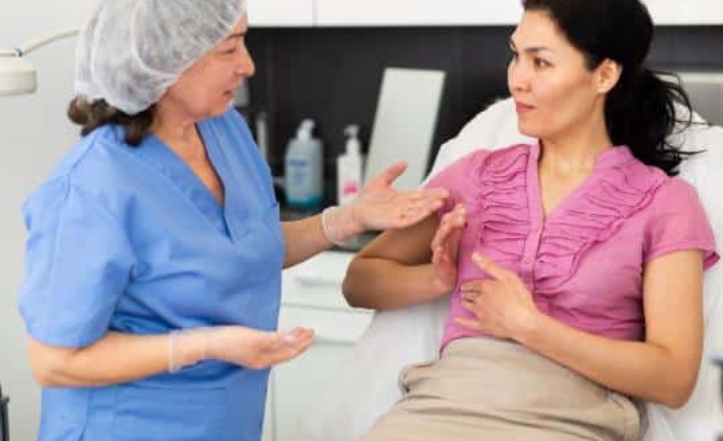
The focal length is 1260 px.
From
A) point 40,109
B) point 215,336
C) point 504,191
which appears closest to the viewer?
point 215,336

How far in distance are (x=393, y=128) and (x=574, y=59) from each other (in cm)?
119

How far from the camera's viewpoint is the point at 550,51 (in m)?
1.77

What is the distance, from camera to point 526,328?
1659mm

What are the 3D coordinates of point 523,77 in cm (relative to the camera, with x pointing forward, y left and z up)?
(178, -23, 20)

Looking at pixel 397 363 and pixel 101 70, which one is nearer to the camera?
pixel 101 70

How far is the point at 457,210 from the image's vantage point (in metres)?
1.76

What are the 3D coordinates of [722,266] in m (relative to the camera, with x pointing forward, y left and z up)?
(1.84, -0.53, -0.07)

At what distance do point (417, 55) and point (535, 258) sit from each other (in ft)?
4.63

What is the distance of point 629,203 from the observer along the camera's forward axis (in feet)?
5.82

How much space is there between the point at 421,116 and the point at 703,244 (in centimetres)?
126

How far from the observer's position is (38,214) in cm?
160

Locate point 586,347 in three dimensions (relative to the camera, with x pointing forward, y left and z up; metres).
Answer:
(1.67, -0.30, -0.17)

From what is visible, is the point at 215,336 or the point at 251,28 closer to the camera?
the point at 215,336

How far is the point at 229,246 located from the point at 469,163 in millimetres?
444

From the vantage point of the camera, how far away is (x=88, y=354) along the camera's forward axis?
158cm

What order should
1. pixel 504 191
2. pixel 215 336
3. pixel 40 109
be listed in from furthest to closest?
1. pixel 40 109
2. pixel 504 191
3. pixel 215 336

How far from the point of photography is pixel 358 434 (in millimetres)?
1962

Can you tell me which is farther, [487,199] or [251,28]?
[251,28]

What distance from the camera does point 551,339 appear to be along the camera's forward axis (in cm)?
166

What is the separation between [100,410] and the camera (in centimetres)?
168

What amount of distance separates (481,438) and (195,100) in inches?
23.1

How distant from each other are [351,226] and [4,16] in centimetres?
110
